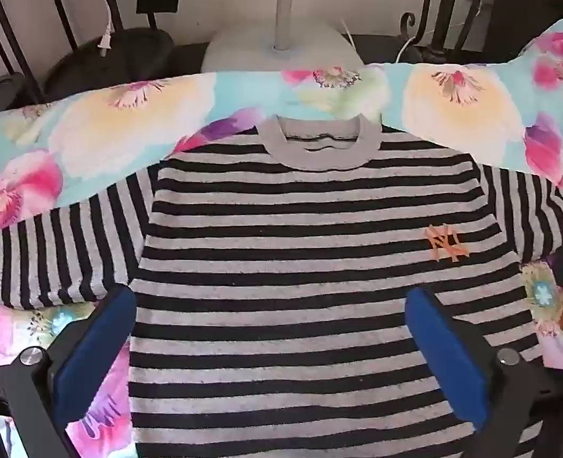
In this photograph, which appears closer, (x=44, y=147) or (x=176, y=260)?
(x=176, y=260)

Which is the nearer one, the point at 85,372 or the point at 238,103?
the point at 85,372

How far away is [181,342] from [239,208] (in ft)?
0.489

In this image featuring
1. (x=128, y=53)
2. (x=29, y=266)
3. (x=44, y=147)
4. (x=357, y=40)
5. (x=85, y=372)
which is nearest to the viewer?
(x=85, y=372)

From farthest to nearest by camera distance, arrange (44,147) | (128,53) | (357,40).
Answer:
(357,40) > (128,53) > (44,147)

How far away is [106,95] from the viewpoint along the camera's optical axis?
1.348 feet

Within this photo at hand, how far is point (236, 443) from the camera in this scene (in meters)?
0.217

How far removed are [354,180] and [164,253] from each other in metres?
0.220

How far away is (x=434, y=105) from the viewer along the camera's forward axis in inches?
16.48

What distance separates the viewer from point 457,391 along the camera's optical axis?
0.073 meters

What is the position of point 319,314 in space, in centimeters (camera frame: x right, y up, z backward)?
(3.5, -7.7, -28.7)

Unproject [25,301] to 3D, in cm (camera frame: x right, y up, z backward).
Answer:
(-26.8, -8.5, -26.2)

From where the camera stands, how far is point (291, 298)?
0.294m

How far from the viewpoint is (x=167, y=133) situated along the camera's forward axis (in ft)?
1.283

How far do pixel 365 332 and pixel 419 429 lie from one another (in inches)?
4.13

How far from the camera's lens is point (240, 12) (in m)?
0.696

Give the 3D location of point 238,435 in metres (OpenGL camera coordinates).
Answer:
(-0.032, -0.164, -0.220)

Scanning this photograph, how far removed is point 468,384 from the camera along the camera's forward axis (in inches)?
2.69

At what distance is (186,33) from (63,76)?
34.5 cm

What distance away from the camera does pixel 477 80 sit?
0.439 meters

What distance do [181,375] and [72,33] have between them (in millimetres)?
897

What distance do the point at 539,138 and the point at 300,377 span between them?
1.652ft

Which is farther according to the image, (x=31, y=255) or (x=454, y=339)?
(x=31, y=255)
